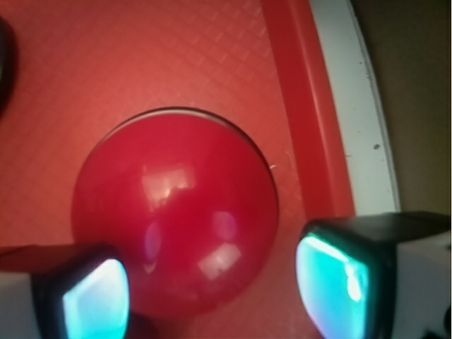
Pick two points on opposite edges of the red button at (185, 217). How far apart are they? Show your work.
True span ≈ 7.1 cm
Edge pixels: (113, 131), (245, 288)
Apparent span = √((245 - 113)² + (288 - 131)²) = 205 px
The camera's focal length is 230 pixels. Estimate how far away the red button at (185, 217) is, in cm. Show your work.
Distance from the camera = focal length · true span / apparent span = 230 · 7.1 / 205 = 8.0 cm
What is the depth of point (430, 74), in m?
0.098
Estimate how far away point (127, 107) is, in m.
0.111
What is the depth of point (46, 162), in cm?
10.7
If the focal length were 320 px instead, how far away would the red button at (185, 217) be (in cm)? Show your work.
Distance from the camera = focal length · true span / apparent span = 320 · 7.1 / 205 = 11.1 cm
